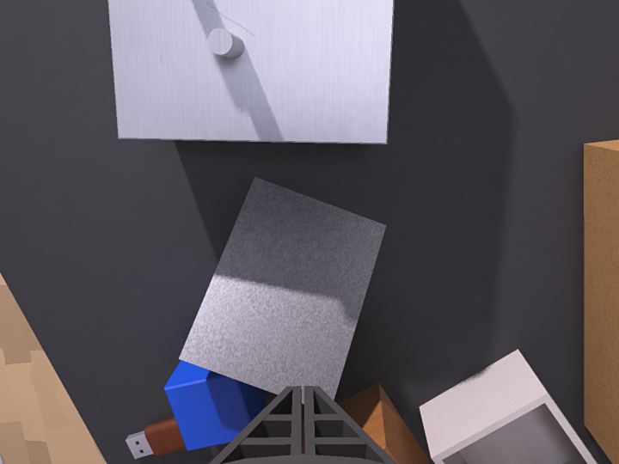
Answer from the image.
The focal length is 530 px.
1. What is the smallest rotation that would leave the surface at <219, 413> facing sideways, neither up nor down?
90 deg
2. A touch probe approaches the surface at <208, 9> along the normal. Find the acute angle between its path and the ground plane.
90 deg
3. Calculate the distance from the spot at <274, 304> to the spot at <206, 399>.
2 inches
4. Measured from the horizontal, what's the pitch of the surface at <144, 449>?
1 deg
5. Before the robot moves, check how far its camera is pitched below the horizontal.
75 deg
